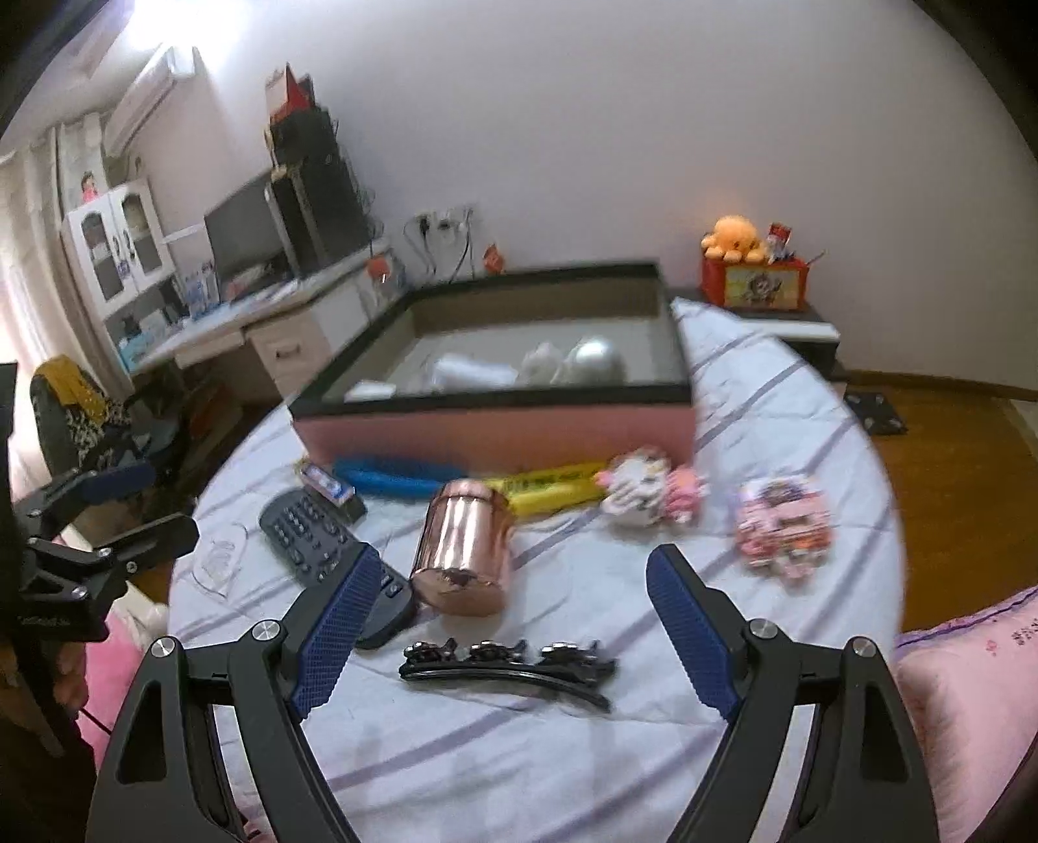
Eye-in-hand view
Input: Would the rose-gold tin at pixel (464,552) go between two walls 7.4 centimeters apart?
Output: Yes.
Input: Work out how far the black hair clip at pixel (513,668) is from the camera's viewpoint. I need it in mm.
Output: About 142 millimeters.
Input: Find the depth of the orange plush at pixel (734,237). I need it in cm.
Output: About 89.1 centimeters.
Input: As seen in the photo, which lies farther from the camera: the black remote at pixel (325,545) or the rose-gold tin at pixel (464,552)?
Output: The black remote.
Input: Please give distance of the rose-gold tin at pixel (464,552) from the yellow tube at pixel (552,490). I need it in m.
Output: About 0.067 meters.
